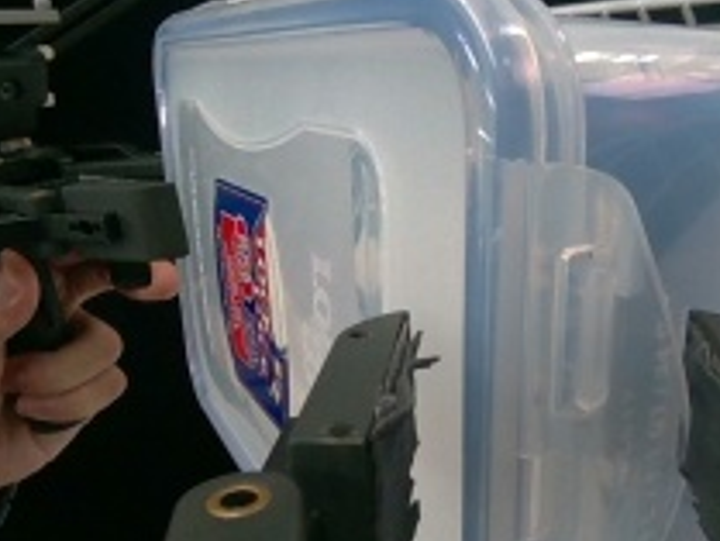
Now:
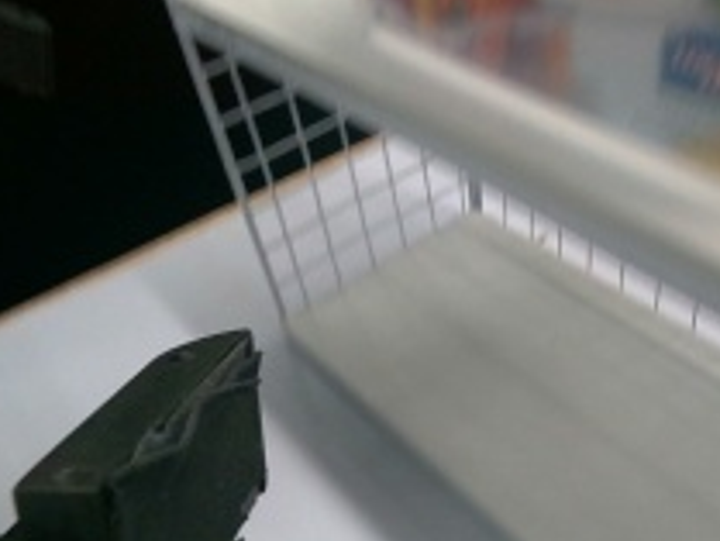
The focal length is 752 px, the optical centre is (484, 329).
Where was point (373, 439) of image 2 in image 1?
out of view
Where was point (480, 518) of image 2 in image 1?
out of view
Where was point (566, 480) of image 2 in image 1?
out of view
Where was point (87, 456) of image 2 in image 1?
on the gripper
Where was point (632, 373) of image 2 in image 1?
out of view
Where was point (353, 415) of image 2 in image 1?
out of view
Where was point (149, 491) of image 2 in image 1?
on the gripper
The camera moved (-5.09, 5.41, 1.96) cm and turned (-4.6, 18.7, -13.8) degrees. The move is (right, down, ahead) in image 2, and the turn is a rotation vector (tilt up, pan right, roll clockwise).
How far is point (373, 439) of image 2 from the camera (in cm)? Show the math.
Match in image 1: out of view, so can't triangulate
Depth ≈ 39.1 cm
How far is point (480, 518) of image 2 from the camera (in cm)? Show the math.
Match in image 1: out of view, so can't triangulate
Depth ≈ 34.3 cm
